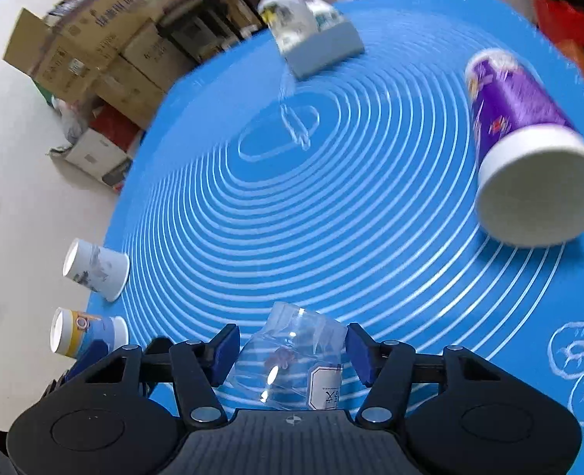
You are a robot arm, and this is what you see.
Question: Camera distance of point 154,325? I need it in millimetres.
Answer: 266 millimetres.

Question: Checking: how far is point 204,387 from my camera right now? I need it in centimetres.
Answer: 6.5 centimetres.

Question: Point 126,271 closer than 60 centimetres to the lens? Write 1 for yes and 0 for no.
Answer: 1

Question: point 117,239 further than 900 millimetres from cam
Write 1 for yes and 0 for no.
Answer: 0

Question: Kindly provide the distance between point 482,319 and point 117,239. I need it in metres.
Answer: 0.460 metres.

